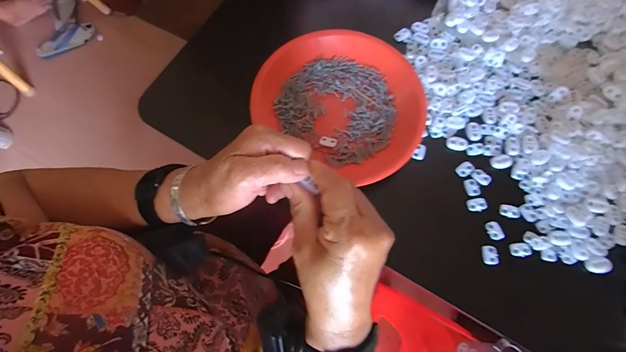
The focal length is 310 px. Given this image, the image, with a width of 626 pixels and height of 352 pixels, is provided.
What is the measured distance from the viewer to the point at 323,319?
0.239m

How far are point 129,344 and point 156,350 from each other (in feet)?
0.060

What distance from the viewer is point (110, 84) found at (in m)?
1.297

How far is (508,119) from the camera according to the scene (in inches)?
14.38

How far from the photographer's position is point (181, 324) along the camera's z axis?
0.778ft

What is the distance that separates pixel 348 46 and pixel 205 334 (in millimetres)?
343

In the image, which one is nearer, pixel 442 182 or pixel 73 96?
pixel 442 182

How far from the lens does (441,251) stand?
56.9 centimetres

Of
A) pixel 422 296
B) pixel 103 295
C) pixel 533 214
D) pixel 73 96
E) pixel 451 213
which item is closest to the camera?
pixel 103 295

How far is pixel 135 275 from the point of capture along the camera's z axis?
0.241 metres

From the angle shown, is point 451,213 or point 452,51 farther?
point 451,213

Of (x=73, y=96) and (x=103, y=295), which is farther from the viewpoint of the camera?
(x=73, y=96)

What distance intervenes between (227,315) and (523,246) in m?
0.314

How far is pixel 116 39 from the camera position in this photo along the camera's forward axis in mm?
1318

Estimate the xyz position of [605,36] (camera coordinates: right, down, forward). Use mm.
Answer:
(370, -177, 391)

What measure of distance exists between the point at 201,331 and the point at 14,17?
1.703 metres

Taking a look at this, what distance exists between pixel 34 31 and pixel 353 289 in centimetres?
173.6

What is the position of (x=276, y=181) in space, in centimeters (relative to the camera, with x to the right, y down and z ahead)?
(-2.9, 0.4, 24.2)

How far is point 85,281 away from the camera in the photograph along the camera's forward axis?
214 mm

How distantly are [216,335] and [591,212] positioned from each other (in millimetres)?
400

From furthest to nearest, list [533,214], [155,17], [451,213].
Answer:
[155,17] > [451,213] > [533,214]

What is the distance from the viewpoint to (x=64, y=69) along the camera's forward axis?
126.8cm

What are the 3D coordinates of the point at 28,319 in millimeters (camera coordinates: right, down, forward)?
(-163, 82, 177)
